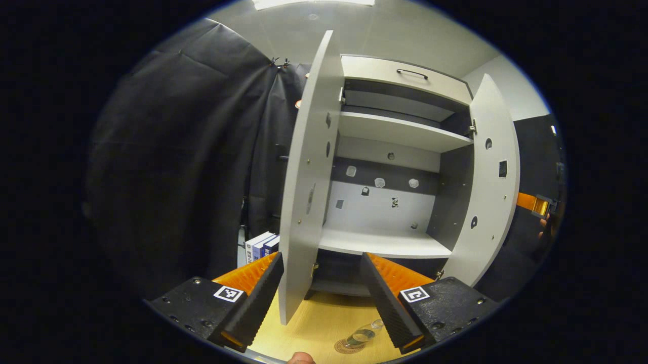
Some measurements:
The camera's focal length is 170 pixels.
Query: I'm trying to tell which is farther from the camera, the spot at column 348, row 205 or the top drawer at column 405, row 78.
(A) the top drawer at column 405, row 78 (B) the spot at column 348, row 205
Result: B
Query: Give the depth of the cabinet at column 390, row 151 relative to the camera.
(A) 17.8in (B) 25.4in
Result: B
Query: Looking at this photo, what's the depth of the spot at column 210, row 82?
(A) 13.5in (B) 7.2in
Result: A
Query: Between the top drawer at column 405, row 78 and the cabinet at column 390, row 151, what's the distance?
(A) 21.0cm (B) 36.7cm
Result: B
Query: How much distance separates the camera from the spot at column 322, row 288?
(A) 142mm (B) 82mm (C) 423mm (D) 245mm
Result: C
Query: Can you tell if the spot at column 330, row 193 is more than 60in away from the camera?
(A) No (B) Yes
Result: A
